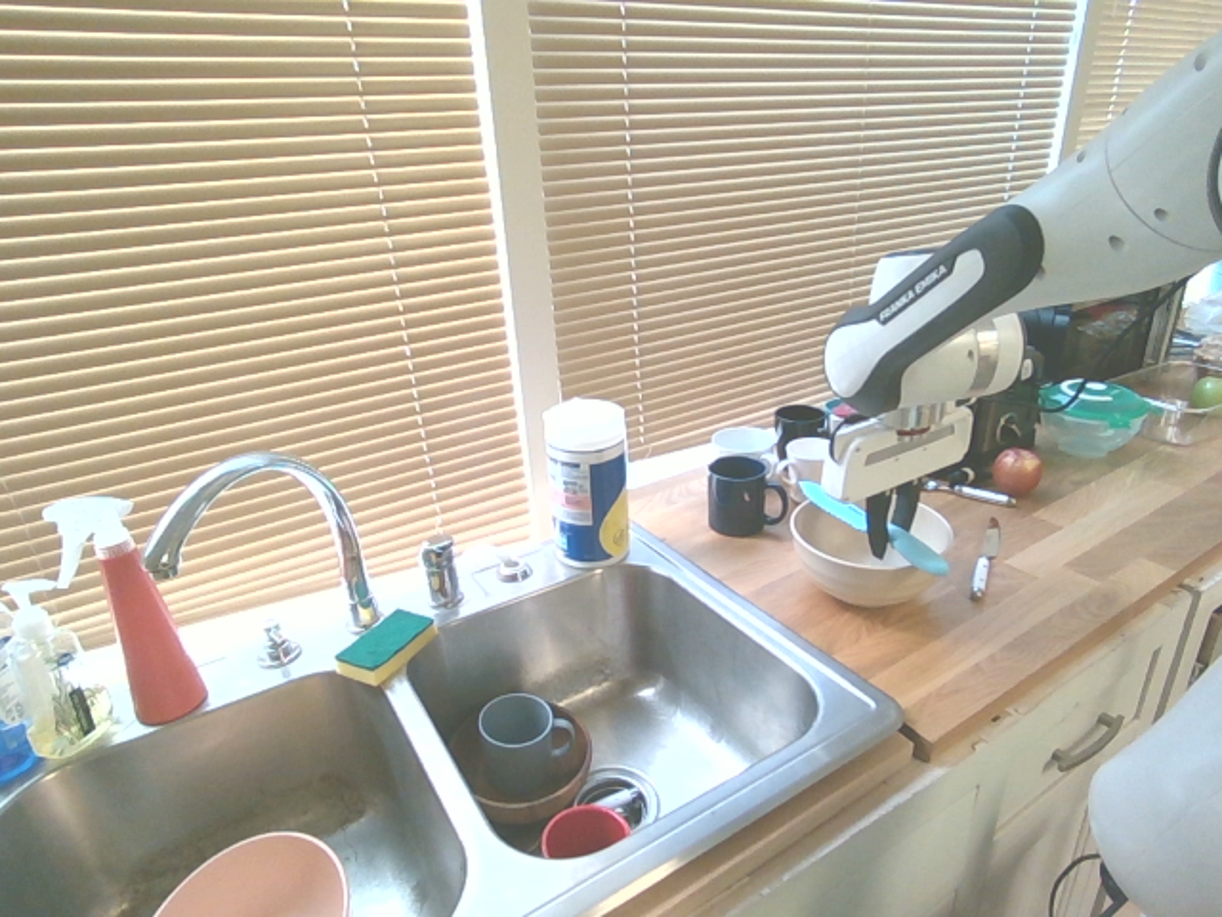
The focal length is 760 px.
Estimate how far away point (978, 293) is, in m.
0.530
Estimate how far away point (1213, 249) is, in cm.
44.8
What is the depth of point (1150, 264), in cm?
46.6
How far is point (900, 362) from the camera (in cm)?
61.8
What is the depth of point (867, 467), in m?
0.804
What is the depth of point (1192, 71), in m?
0.405
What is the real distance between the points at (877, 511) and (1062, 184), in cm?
43.8
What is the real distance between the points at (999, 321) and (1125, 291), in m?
0.165
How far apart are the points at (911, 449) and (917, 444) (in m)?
0.012
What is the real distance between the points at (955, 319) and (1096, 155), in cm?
13.1
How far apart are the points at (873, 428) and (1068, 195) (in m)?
0.346
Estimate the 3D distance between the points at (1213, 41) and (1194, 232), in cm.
9.8
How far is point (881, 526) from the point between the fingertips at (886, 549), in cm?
5.1
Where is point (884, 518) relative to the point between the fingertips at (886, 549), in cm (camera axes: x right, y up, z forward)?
-1.7, 3.9, -4.0
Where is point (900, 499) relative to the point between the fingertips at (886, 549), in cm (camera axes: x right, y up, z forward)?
0.6, 6.0, -2.5
